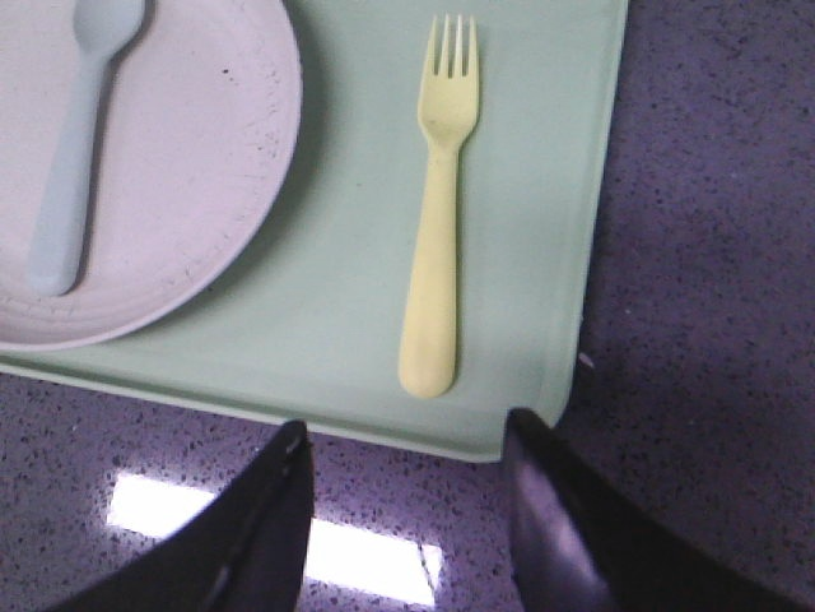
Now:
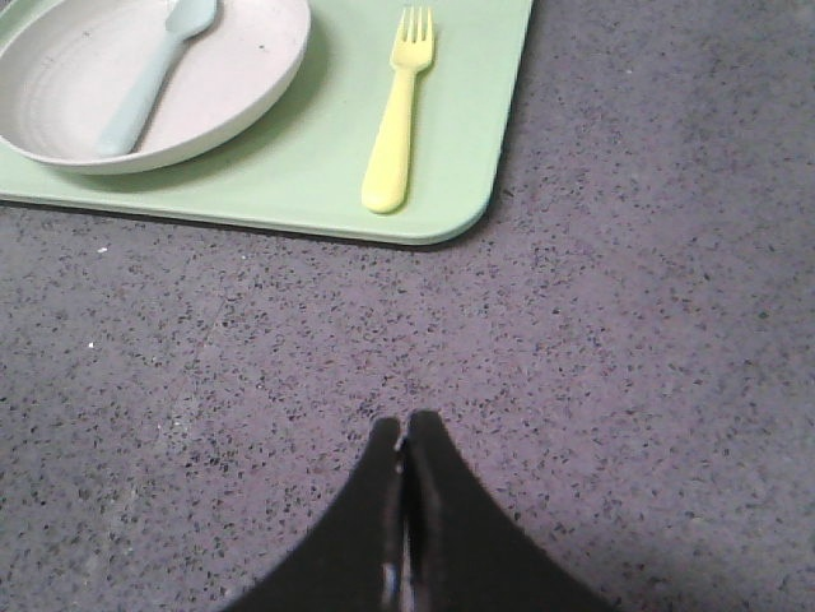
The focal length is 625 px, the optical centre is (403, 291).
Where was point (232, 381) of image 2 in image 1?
out of view
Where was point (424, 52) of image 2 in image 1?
[467, 101]
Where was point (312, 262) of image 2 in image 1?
[342, 459]
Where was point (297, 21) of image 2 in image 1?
[279, 46]
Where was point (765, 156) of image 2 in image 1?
out of view
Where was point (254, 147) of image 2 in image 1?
[243, 263]
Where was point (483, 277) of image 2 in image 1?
hidden
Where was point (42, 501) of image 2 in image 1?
out of view
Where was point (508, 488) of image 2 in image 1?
out of view
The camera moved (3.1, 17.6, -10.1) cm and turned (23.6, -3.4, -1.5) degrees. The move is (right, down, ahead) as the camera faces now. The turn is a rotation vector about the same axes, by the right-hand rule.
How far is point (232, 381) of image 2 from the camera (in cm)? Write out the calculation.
In image 1: out of view, so can't triangulate
Estimated depth: about 27.2 cm
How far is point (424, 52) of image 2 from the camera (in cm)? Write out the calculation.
In image 1: (467, 101)
Lens distortion: small
With the camera's turn undone = (467, 101) rotated by (-23.6, 3.4, 1.5) degrees = (504, 366)
Shift in y = 366 - 52 = 314 px
Pixels from centre = 366 - 291 = 75 px
Depth = (focal length * move down - pixels from centre * move ahead) / shift = (625 * 17.6 - 75 * (-10.1)) / 314 = (11000 - (-757.5)) / 314 = 11757.5 / 314 = 37.4 cm
